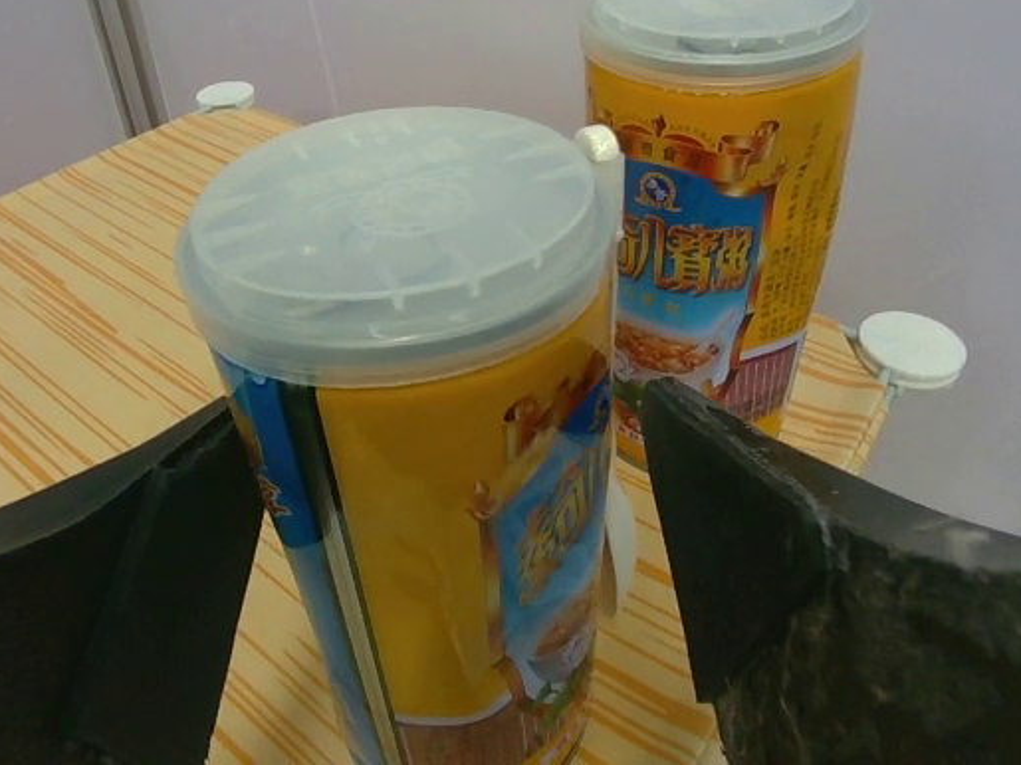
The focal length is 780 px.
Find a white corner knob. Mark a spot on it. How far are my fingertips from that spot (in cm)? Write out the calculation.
Where the fingertips would meet: at (461, 395), depth ≈ 14.9 cm
White corner knob: at (908, 349), depth ≈ 27.8 cm
Ahead = object depth - fingertip depth = 27.8 - 14.9 = 12.9 cm
Right of the fingertips ≈ 16.1 cm
Down from the fingertips ≈ 0.0 cm
Straight-line distance = √(ahead² + right² + down²) = √(12.9² + 16.1² + 0.0²) = 20.6 cm
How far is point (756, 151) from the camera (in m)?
0.180
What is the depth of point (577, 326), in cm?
10.7
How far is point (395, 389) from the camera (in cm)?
9.9
